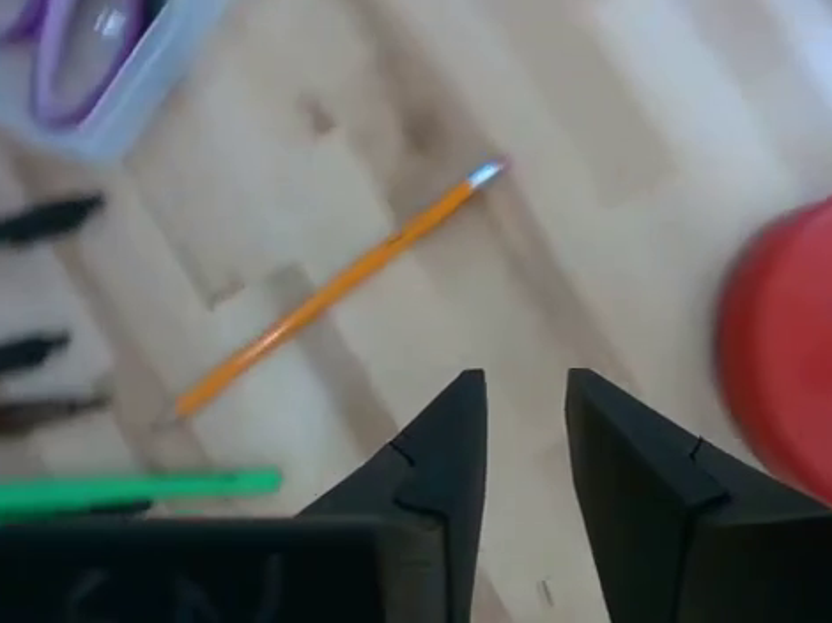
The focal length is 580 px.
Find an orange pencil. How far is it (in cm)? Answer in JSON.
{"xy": [216, 381], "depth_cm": 24.6}
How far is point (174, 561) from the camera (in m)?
0.034
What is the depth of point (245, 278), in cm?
25.7
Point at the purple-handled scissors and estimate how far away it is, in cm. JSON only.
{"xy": [84, 20], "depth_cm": 25.5}
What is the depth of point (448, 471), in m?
0.066
